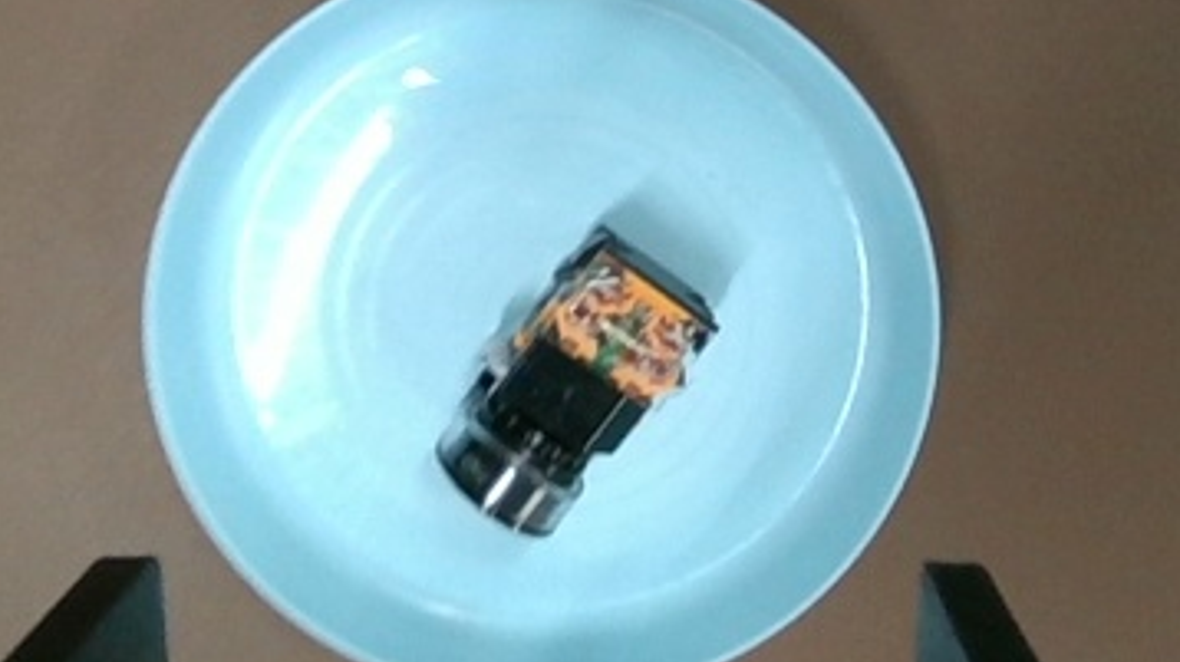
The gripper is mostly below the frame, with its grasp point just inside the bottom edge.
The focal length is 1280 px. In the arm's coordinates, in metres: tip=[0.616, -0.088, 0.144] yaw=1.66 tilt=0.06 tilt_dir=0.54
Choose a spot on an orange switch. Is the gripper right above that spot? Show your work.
Orange switch: pixel (578, 386)
Where the gripper would land: (563, 353)
Offset right in the picture ≈ 0.002 m
Offset up in the picture ≈ -0.008 m
Picture right, in the arm's axes = (cos(yaw), sin(yaw)) = (cos(1.66), sin(1.66)) = (-0.089, 0.996)
Picture up, in the arm's axes = (-sin(yaw), cos(yaw)) = (-0.996, -0.089)
Move = offset right × picture right + offset up × picture up = 0.002 × (-0.089, 0.996) + (-0.008) × (-0.996, -0.089) = (0.008, 0.003) m
New position = tip + move = (0.616, -0.088) + (0.008, 0.003) = (0.624, -0.085) m
Length of the move = √(0.008² + 0.003²) = 0.009 m
Lined up (within 0.02 m)? 0.009 < 0.02, so yes
